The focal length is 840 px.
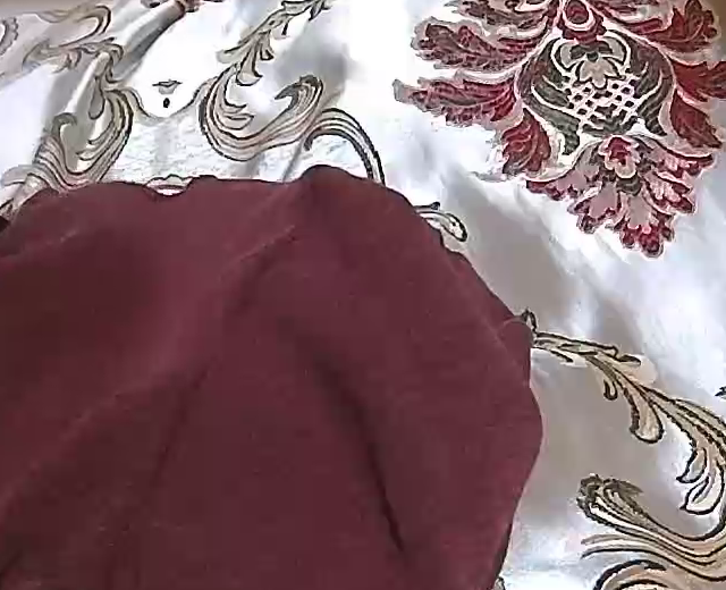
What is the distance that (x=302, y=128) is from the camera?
35.2 centimetres

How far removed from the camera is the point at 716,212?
33.2 centimetres

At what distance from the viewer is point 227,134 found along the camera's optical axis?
370mm

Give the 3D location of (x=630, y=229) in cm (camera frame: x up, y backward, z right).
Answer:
(2.9, -32.5, 10.7)

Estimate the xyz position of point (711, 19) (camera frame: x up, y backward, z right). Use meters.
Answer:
(0.143, -0.383, 0.176)

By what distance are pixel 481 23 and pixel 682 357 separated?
0.589ft

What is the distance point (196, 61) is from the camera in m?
0.415

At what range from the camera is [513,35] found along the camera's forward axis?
1.204 ft

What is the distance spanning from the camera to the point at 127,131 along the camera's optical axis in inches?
14.70

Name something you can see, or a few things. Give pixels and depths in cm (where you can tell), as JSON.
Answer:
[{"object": "maroon garment", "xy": [151, 435]}, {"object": "floral bedspread", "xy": [694, 296], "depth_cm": 30.3}]

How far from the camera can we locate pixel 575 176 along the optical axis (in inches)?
13.33

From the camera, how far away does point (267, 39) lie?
416mm
